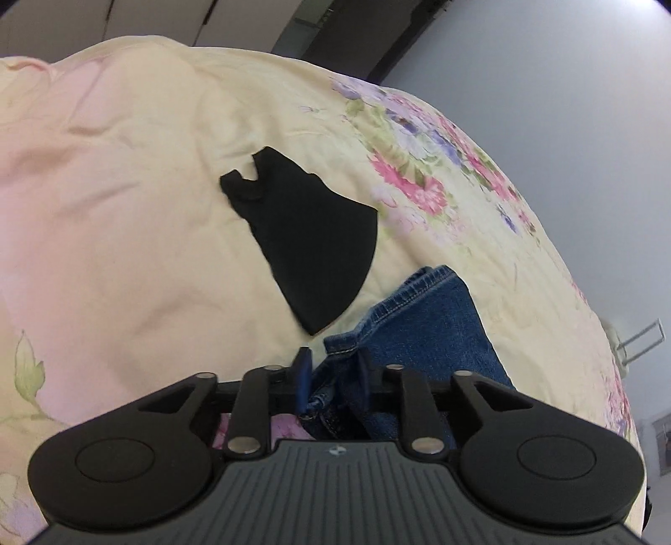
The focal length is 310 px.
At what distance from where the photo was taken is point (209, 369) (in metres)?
0.128

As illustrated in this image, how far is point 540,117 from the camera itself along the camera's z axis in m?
1.397

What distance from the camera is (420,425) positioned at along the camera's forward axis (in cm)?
6.8

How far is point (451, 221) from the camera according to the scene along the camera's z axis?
36.2 centimetres

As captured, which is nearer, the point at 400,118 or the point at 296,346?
the point at 296,346

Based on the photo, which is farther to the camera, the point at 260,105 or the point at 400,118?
the point at 400,118

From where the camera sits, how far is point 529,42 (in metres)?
1.234

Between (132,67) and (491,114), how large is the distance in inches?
79.09

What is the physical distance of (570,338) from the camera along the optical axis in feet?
1.540

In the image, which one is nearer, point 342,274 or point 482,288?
point 342,274

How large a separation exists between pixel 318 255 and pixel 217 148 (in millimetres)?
104

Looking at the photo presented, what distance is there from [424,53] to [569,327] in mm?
2033

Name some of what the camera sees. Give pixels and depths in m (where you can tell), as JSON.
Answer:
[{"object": "bed", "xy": [126, 209], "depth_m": 0.131}, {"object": "pants", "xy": [423, 323]}]

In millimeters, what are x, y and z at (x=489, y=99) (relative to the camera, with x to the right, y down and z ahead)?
(955, -1122, 1556)

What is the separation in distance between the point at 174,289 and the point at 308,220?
4.29 inches

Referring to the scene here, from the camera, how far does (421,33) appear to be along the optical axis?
146.6cm

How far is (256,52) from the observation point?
31.5 centimetres

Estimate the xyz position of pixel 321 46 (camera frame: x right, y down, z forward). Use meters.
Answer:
(-0.121, -1.809, 1.951)
